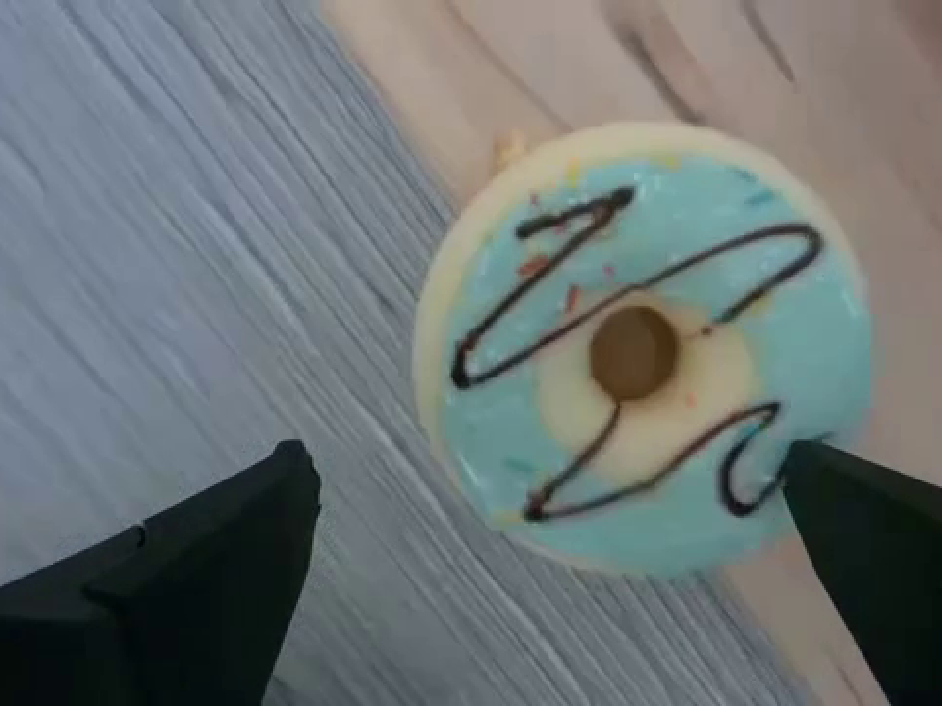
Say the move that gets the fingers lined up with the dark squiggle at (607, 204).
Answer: right: 8 millimetres, then up: 42 millimetres
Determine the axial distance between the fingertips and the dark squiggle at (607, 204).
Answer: about 11 millimetres
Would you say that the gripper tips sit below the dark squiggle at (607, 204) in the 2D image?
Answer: yes
